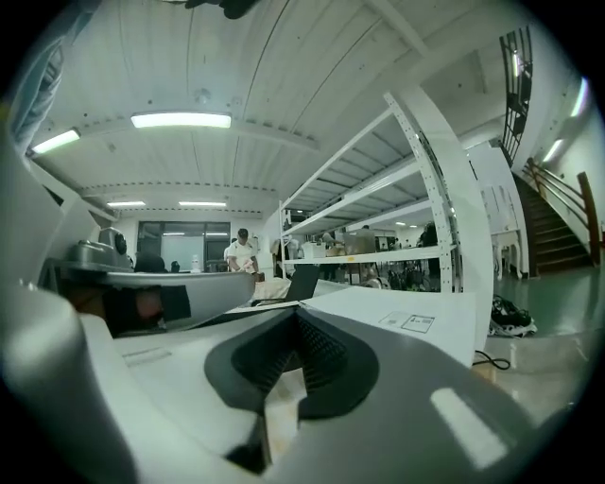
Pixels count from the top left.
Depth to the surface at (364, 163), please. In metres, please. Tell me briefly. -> Relative to the camera, the surface at (364, 163) sits at a depth of 1.152 m.
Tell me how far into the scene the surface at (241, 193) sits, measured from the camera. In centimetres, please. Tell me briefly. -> In camera coordinates, the surface at (241, 193) has a depth of 324.4 cm.
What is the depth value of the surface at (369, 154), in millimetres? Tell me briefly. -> In this image, the depth of the surface at (369, 154) is roughly 1029 mm.
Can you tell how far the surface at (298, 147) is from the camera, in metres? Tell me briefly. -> From the lens, the surface at (298, 147) is about 1.915 m away.
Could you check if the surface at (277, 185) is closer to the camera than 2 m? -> No.
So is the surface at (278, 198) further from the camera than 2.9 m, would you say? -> Yes.
